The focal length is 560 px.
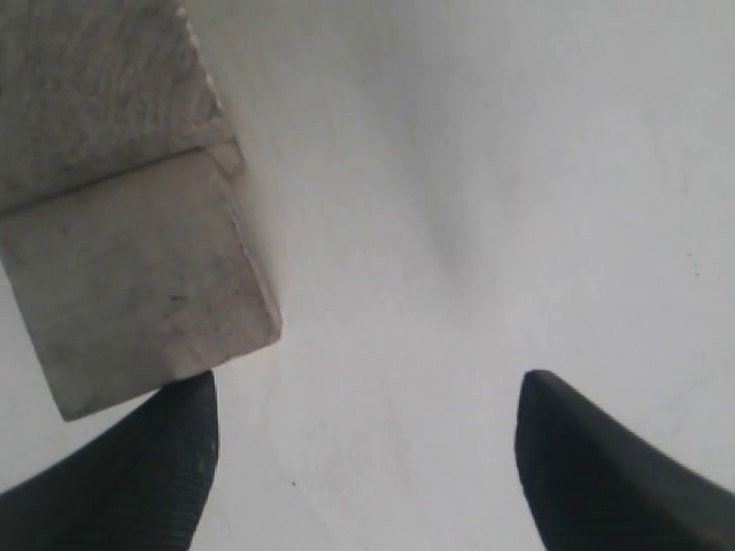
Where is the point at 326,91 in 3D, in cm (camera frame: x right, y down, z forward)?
(-1.0, -4.1, 14.2)

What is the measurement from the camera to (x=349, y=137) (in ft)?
0.466

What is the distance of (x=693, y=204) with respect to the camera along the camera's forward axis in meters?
0.152

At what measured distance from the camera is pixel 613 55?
0.151m

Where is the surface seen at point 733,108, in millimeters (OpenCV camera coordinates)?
(99, -40, 154)

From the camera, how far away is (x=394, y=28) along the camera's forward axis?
144 millimetres

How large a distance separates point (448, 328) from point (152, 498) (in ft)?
0.262

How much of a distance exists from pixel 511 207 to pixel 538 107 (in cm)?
2.7

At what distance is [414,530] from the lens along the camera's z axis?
0.462 feet

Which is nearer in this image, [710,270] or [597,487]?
[597,487]

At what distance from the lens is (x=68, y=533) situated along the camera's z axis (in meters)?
0.063

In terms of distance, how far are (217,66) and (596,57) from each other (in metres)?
0.098

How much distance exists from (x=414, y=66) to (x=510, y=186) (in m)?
0.039

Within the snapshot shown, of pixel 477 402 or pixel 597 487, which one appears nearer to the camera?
pixel 597 487

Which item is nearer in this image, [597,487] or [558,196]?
[597,487]

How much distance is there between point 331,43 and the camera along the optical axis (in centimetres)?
14.2

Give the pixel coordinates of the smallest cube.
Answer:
(138, 299)

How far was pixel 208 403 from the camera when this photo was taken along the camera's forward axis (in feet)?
0.365
